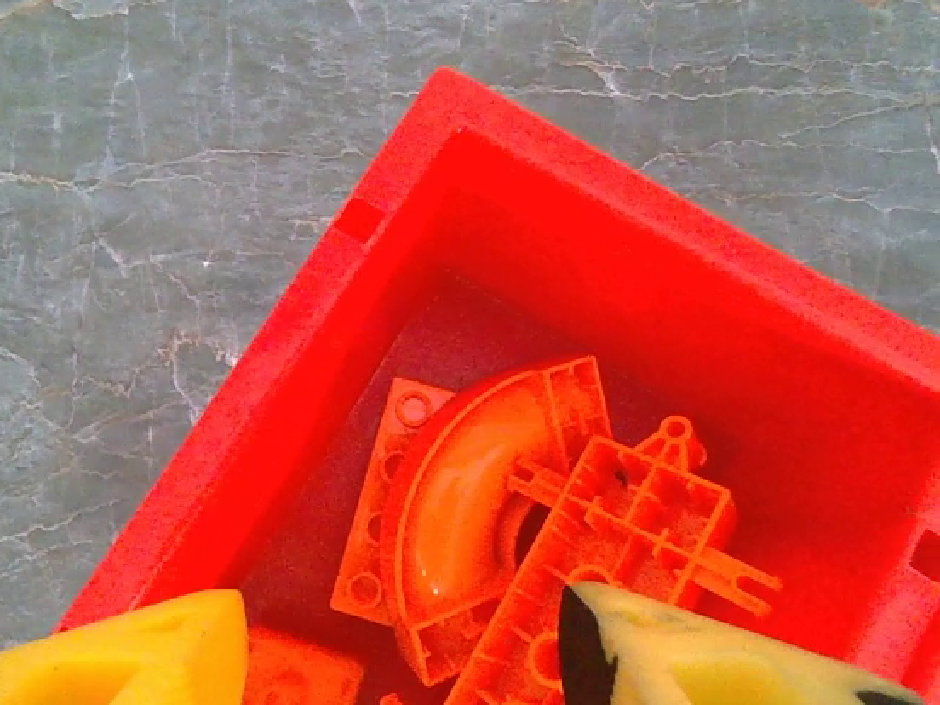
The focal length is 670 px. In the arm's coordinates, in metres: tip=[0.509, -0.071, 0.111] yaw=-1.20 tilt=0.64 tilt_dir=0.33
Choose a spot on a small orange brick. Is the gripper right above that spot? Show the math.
Small orange brick: at (297, 704)
Where the gripper would land: (392, 572)
Gap right in the image ~ -0.022 m
Gap up in the image ~ -0.030 m
Image right, in the arm's axes = (cos(yaw), sin(yaw)) = (cos(-1.20), sin(-1.20)) = (0.362, -0.932)
Image up, in the arm's axes = (-sin(yaw), cos(yaw)) = (0.932, 0.362)
Move = gap right * image right + gap up * image up = -0.022 * (0.362, -0.932) + (-0.030) * (0.932, 0.362) = (-0.036, 0.010) m
New position = tip + move = (0.509, -0.071) + (-0.036, 0.010) = (0.473, -0.061) m
Distance to move = sqrt((-0.036)**2 + 0.010**2) = 0.037 m
Lined up (within 0.02 m)? 0.037 >= 0.02, so no
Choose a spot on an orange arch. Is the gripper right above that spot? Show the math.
Orange arch: at (472, 508)
Where the gripper would land: (392, 572)
Gap right in the image ~ 0.020 m
Gap up in the image ~ 0.015 m
Image right, in the arm's axes = (cos(yaw), sin(yaw)) = (cos(-1.20), sin(-1.20)) = (0.362, -0.932)
Image up, in the arm's axes = (-sin(yaw), cos(yaw)) = (0.932, 0.362)
Move = gap right * image right + gap up * image up = 0.020 * (0.362, -0.932) + 0.015 * (0.932, 0.362) = (0.021, -0.013) m
New position = tip + move = (0.509, -0.071) + (0.021, -0.013) = (0.530, -0.084) m
Distance to move = sqrt(0.021**2 + (-0.013)**2) = 0.025 m
Lined up (within 0.02 m)? 0.025 >= 0.02, so no
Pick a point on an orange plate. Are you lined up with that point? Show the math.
Orange plate: at (617, 542)
Where the gripper would land: (392, 572)
Gap right in the image ~ 0.048 m
Gap up in the image ~ 0.007 m
Image right, in the arm's axes = (cos(yaw), sin(yaw)) = (cos(-1.20), sin(-1.20)) = (0.362, -0.932)
Image up, in the arm's axes = (-sin(yaw), cos(yaw)) = (0.932, 0.362)
Move = gap right * image right + gap up * image up = 0.048 * (0.362, -0.932) + 0.007 * (0.932, 0.362) = (0.024, -0.042) m
New position = tip + move = (0.509, -0.071) + (0.024, -0.042) = (0.533, -0.113) m
Distance to move = sqrt(0.024**2 + (-0.042)**2) = 0.048 m
Lined up (within 0.02 m)? 0.048 >= 0.02, so no
